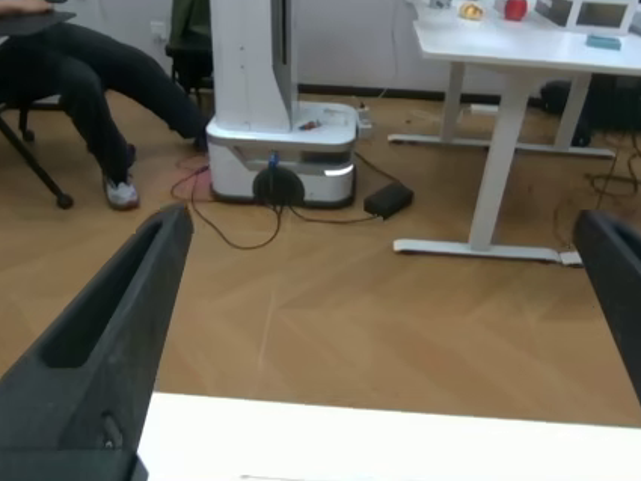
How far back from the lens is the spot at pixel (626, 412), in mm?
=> Approx. 1195 mm
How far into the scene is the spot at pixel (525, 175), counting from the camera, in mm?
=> Approx. 2247 mm
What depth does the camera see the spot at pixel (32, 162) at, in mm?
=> Approx. 1824 mm
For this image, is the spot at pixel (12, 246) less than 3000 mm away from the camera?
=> Yes
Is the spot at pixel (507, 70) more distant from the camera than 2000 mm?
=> No
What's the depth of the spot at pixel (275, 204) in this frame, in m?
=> Approx. 1.943 m
